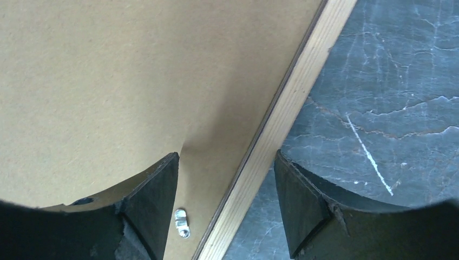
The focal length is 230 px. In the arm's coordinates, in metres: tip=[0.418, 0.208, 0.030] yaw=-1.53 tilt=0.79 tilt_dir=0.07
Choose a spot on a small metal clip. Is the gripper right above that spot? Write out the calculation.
Small metal clip: at (182, 227)
Where the gripper would land: (226, 153)
Offset right in the image ≈ -0.032 m
Offset up in the image ≈ -0.054 m
Image right, in the arm's axes = (cos(yaw), sin(yaw)) = (cos(-1.53), sin(-1.53)) = (0.041, -0.999)
Image up, in the arm's axes = (-sin(yaw), cos(yaw)) = (0.999, 0.041)
Move = offset right · image right + offset up · image up = -0.032 · (0.041, -0.999) + (-0.054) · (0.999, 0.041) = (-0.055, 0.030) m
New position = tip + move = (0.418, 0.208) + (-0.055, 0.030) = (0.363, 0.238) m
Distance to move = √((-0.055)² + 0.030²) = 0.063 m
Lined up (within 0.02 m)? 0.063 ≥ 0.02, so no
